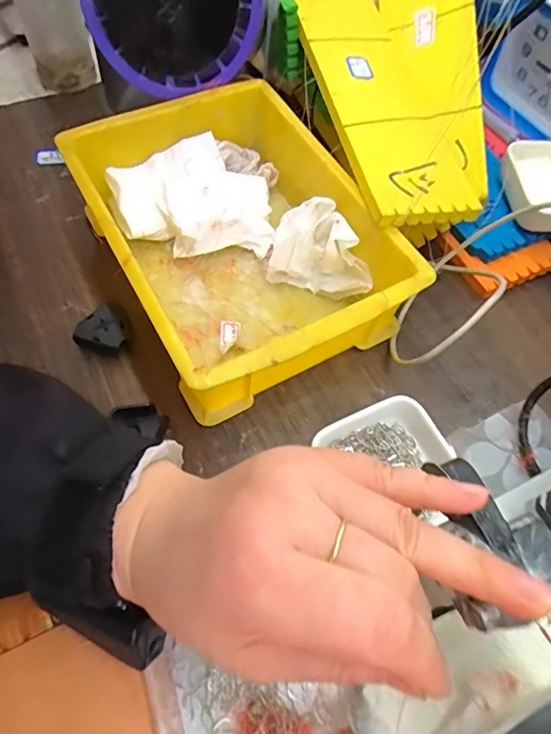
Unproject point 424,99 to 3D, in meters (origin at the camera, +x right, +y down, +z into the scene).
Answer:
(0.121, -0.218, 0.397)

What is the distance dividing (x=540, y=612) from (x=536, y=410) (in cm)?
23.6

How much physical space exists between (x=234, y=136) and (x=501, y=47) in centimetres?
26.4

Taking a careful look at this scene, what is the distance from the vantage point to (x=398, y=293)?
0.315m

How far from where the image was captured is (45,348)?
0.371 metres

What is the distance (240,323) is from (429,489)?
8.80 inches

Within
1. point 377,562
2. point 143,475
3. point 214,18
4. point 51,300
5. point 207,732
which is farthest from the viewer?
point 214,18

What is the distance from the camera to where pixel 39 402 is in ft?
0.776

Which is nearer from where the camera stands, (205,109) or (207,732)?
(207,732)

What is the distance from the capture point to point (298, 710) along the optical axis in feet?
0.850

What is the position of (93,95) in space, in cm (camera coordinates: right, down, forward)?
(-19.3, -29.0, 52.0)

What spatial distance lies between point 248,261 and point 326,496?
0.266 meters

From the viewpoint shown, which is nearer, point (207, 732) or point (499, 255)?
point (207, 732)

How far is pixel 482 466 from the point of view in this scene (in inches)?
13.31

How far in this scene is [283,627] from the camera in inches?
5.55

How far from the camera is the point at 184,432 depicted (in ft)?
1.109

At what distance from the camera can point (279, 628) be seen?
142mm

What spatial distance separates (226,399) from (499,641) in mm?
209

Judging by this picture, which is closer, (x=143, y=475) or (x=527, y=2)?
(x=143, y=475)

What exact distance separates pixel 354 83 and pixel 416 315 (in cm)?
19.6

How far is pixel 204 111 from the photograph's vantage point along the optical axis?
1.319 ft

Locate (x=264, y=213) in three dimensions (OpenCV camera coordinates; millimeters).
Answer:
(-9, -127, 404)

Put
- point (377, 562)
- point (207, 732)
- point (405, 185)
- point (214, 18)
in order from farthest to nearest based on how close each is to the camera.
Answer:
point (214, 18) → point (405, 185) → point (207, 732) → point (377, 562)
